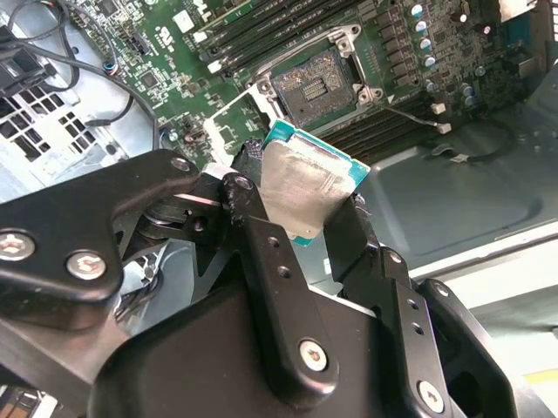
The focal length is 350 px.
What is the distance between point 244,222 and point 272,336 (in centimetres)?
3.5

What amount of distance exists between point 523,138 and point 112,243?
11.82 inches

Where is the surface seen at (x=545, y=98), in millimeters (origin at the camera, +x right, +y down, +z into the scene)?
(186, -75, 237)

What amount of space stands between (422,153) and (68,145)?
315 millimetres

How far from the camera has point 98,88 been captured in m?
0.310

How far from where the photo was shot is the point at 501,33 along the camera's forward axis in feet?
0.875

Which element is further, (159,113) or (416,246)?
(159,113)

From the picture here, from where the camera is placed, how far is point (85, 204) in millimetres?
73

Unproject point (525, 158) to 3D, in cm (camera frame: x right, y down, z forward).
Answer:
(18.1, -3.6, 24.9)

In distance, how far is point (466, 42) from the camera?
0.893ft

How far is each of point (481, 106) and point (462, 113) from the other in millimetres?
16

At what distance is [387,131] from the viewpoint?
0.316 m

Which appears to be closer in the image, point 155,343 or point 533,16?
point 155,343

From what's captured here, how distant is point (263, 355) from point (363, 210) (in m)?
0.091

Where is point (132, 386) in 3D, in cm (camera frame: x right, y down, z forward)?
(-2.1, 2.6, 5.0)

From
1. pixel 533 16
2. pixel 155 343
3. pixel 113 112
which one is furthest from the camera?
pixel 113 112

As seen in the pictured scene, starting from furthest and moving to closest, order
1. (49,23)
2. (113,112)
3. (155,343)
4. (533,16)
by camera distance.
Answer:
(113,112) > (49,23) > (533,16) > (155,343)

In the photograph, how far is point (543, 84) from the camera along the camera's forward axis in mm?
241

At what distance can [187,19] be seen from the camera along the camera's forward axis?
0.873 feet

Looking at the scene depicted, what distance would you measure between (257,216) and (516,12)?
0.256 m

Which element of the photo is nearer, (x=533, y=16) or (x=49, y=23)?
(x=533, y=16)

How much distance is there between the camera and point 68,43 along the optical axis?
27.4 cm

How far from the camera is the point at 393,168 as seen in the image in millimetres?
324
